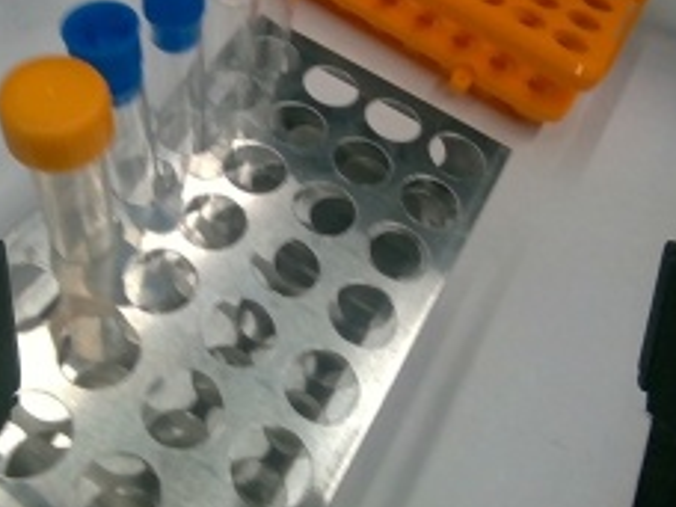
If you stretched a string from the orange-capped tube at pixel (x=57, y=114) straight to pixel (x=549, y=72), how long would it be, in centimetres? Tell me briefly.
It comes to 25.2 cm.
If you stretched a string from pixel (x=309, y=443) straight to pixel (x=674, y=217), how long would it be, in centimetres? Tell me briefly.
It comes to 26.1 cm.
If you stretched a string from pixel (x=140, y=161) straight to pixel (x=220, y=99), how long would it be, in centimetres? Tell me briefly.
It comes to 3.7 cm.
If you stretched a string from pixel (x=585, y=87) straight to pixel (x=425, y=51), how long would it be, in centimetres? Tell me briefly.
It comes to 7.9 cm.
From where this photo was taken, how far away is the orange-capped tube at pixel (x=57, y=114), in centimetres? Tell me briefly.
Maybe 11.2 cm.
